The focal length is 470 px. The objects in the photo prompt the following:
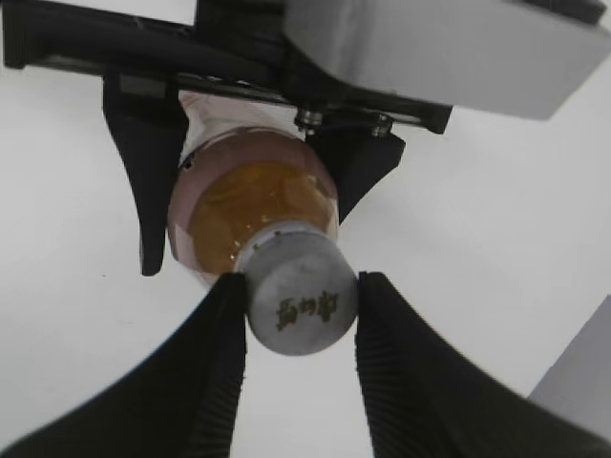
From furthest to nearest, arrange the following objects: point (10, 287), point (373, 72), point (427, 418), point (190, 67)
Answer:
1. point (10, 287)
2. point (190, 67)
3. point (373, 72)
4. point (427, 418)

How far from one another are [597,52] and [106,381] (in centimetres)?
38.5

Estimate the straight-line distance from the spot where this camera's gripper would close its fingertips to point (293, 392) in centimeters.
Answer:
32.5

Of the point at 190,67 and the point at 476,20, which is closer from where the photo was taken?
the point at 476,20

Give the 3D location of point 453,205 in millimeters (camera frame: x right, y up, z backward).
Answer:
(111, 5, -356)

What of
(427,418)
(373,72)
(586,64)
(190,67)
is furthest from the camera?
(190,67)

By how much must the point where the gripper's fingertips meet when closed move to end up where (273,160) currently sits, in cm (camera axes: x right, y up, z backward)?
(-1.0, 4.2, -2.7)

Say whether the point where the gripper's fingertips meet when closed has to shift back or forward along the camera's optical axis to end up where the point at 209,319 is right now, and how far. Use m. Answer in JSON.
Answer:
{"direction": "back", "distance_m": 0.028}

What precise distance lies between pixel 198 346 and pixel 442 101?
68 millimetres

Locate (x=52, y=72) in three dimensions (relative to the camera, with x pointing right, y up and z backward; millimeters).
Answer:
(-153, 83, -284)

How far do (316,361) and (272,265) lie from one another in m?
0.320

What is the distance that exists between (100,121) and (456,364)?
0.284m

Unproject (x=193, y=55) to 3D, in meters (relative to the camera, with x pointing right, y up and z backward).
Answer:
(-0.033, 0.045, -0.135)

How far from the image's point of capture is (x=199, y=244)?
142 mm

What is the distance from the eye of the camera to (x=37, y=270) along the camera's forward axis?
32.6 centimetres

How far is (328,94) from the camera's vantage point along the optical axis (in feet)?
0.443

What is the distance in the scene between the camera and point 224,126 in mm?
167

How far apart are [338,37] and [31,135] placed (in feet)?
0.907

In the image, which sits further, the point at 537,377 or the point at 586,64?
the point at 537,377

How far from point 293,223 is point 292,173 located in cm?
2.5

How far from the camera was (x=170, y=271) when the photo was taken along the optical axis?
0.347 metres

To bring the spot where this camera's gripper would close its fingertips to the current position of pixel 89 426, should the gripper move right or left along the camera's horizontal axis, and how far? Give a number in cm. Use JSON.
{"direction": "left", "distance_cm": 2.8}

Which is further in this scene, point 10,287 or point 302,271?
point 10,287

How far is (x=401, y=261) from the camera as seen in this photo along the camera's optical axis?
0.367 m

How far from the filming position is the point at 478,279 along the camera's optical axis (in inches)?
15.14

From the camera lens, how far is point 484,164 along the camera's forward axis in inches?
13.68

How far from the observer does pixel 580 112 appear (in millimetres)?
346
